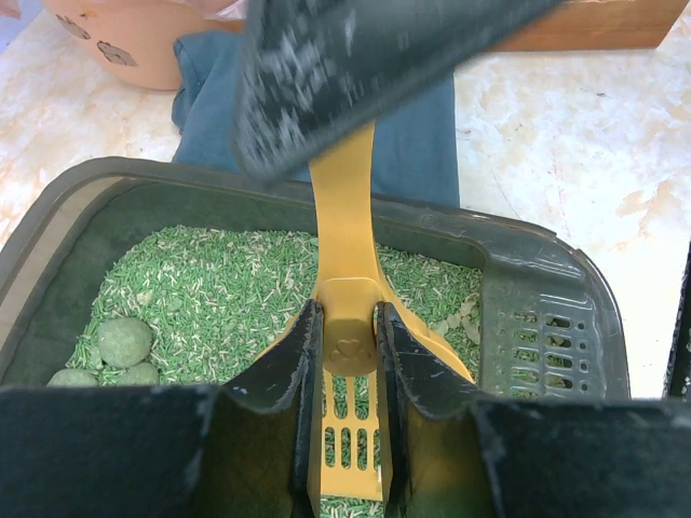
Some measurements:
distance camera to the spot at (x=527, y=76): 37.5 centimetres
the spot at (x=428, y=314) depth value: 28.0 centimetres
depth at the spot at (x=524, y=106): 36.3 centimetres
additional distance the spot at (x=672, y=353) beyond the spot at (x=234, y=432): 23.4 centimetres
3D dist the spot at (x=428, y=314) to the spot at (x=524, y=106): 21.3 centimetres
